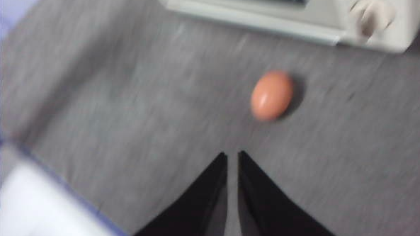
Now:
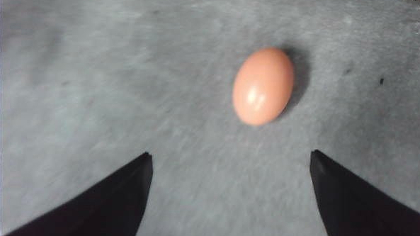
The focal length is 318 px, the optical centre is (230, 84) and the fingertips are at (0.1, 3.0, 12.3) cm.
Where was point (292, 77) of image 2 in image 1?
[291, 90]
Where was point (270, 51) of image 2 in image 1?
[277, 77]
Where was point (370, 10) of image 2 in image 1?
[344, 56]
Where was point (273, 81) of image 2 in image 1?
[278, 93]
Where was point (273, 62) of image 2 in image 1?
[278, 82]
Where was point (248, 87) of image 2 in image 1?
[261, 96]
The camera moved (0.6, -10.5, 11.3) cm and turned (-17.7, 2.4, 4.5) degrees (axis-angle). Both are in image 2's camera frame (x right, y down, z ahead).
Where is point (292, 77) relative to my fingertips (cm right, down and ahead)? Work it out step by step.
Match in image 1: (291, 90)
Lens distortion: small
Without the rotation = (291, 90) rotated by (17.7, -2.4, -4.5) degrees = (276, -15)
Shift in y = -15 − 77 = -92 px
Pixels from centre = -15 − 84 = -99 px
Depth = (focal length × move down − pixels from centre × move ahead) / shift = (318 × (-10.5) − (-99) × 11.3) / (-92) = (-3339 − (-1118.7)) / (-92) = -2220.3 / (-92) = 24.1 cm
Right of the camera = (x − centre x) × depth / focal length = (292 − 230) × 24.1 / 318 = 4.7 cm
Down from the camera = (y − centre y) × depth / focal length = (77 − 84) × 24.1 / 318 = -0.5 cm
From the fingertips = (right, down, depth) − fingertips = (4.7, -0.5, 24.1) − (0.1, 3.0, 12.3) = (4.6, -3.5, 11.8) cm
Between the fingers? no
